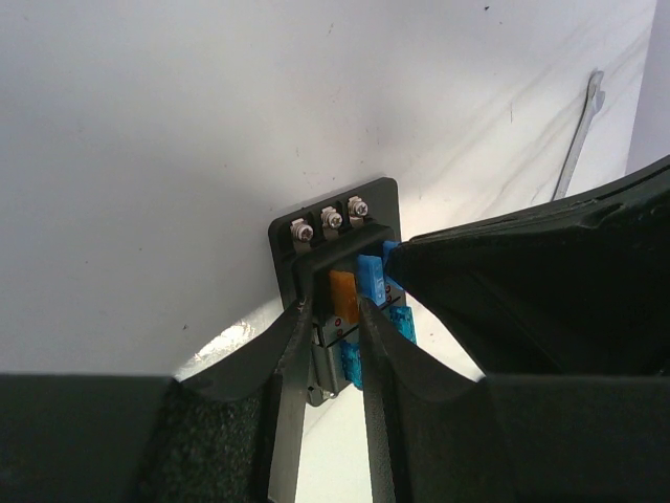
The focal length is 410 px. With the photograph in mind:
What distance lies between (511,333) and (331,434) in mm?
110

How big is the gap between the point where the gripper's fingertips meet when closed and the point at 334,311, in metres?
0.011

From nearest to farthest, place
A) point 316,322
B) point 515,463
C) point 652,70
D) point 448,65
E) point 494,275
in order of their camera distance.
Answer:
1. point 515,463
2. point 494,275
3. point 316,322
4. point 448,65
5. point 652,70

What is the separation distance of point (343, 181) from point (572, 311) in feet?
0.320

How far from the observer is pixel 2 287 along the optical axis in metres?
0.097

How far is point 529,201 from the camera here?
31.3 cm

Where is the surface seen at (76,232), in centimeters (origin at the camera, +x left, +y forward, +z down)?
(6.7, 10.5, -0.5)

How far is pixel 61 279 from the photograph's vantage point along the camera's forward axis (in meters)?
0.105

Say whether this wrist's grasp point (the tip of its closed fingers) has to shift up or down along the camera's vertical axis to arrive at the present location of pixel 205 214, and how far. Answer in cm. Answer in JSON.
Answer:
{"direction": "up", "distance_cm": 3.0}

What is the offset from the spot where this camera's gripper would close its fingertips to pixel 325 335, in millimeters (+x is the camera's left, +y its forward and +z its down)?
(-2, 7, 14)

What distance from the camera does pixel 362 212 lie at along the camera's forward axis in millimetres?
170

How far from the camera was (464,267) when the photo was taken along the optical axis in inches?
5.20

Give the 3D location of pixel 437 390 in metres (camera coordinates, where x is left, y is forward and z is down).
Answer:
(-0.018, 0.072, 0.024)

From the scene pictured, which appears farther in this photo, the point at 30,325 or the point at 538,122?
the point at 538,122

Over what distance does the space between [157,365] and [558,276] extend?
0.393ft

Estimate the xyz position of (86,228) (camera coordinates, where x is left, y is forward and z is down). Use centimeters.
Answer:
(6.5, 10.7, -0.6)

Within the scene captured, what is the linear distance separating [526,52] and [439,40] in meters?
0.103

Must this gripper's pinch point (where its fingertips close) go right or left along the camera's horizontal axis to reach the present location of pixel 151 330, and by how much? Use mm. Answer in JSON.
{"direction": "left", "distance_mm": 50}

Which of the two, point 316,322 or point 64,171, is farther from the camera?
point 316,322

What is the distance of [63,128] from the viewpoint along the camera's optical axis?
0.099m

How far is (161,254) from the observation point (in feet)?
0.402

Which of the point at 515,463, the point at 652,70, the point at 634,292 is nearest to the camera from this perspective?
the point at 515,463

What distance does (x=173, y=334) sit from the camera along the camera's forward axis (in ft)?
0.426

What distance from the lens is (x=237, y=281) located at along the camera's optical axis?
0.143 m

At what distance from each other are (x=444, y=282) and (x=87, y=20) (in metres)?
0.125
